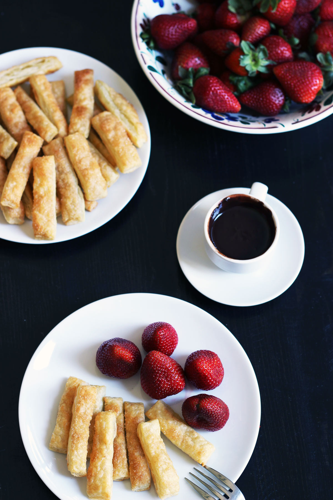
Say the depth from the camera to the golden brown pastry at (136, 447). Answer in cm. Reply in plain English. The distance between the lens and the golden brown pastry at (136, 447) is 58.7 centimeters.
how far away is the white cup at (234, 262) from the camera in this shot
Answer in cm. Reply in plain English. The range from the camera to the white cup at (234, 262) is 60.0 centimeters.
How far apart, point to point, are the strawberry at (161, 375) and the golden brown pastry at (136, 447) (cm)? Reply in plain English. From the strawberry at (161, 375) to the golden brown pastry at (136, 447) it is 6.7 centimeters.
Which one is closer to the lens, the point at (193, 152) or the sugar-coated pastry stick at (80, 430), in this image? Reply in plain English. Of the point at (193, 152) and the sugar-coated pastry stick at (80, 430), the one in front from the camera's view is the sugar-coated pastry stick at (80, 430).
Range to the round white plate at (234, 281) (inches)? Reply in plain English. The camera sees the round white plate at (234, 281) at a depth of 25.1 inches.
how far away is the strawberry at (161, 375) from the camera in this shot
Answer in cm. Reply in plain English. From the lens, the strawberry at (161, 375) is about 58.9 centimeters away.
